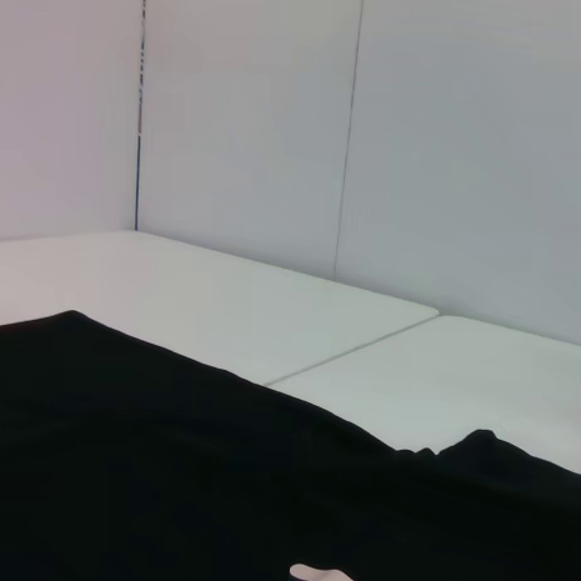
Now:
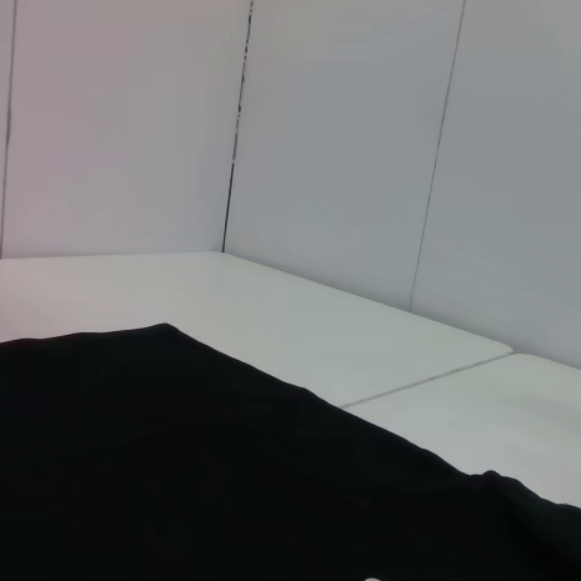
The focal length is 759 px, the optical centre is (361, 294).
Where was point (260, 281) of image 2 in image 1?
[177, 259]
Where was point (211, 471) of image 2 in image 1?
[123, 467]
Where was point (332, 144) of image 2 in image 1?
[243, 110]
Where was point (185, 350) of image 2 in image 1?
[94, 338]
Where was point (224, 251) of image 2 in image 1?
[137, 229]
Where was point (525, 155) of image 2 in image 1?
[440, 113]
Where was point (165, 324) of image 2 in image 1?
[72, 311]
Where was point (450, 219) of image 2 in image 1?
[369, 183]
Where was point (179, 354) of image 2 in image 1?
[87, 342]
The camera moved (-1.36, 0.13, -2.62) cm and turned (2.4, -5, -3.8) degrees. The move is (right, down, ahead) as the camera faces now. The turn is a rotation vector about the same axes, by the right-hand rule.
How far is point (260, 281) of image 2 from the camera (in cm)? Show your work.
In image 1: (177, 259)
Lens distortion: small
Corrected for the turn = (177, 259) rotated by (-2.4, 5, 3.8) degrees = (248, 281)
Disparity in x = 248 − 260 = -12 px
Pixels from centre = 248 − 361 = -113 px
Depth = (focal length × move right − pixels from centre × move ahead) / disparity = (759 × (-1.36) − (-113) × (-2.62)) / (-12) = (-1032.24 − 296.06) / (-12) = -1328.3 / (-12) = 110.7 cm
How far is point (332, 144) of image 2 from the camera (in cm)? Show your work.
In image 1: (243, 110)
Lens distortion: small
Corrected for the turn = (243, 110) rotated by (-2.4, 5, 3.8) degrees = (322, 140)
Disparity in x = 322 − 332 = -10 px
Pixels from centre = 322 − 361 = -39 px
Depth = (focal length × move right − pixels from centre × move ahead) / disparity = (759 × (-1.36) − (-39) × (-2.62)) / (-10) = (-1032.24 − 102.18) / (-10) = -1134.42 / (-10) = 113.4 cm
